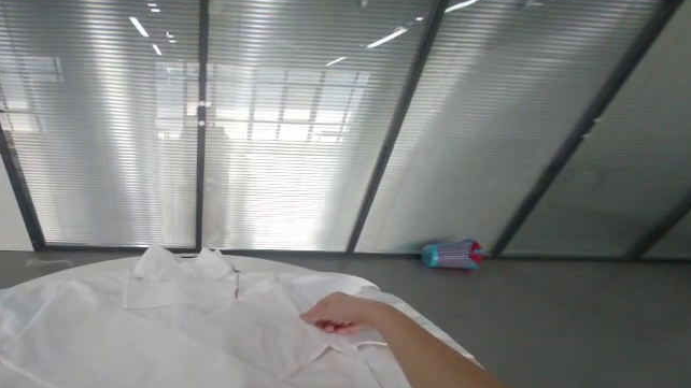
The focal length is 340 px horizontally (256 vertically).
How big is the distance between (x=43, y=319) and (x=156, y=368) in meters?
0.215

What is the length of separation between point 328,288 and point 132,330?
0.364 m

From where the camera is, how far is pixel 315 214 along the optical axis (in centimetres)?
324.6

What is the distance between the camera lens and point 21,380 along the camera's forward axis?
0.243 meters

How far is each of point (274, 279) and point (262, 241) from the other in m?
2.787

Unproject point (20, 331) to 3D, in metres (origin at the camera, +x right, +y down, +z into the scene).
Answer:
(-0.422, 0.229, 0.310)

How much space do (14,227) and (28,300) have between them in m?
2.083

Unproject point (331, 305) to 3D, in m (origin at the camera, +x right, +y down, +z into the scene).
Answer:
(-0.009, 0.202, 0.473)

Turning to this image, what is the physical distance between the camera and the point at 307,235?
3186 mm

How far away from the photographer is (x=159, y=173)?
165.19 inches

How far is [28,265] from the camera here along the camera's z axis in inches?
57.94

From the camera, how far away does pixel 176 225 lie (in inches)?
159.10

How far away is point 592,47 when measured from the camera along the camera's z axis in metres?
2.613

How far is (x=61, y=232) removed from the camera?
2948 mm

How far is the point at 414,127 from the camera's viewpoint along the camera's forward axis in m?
2.419

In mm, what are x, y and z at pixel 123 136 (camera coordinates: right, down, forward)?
(-2193, -861, 3326)
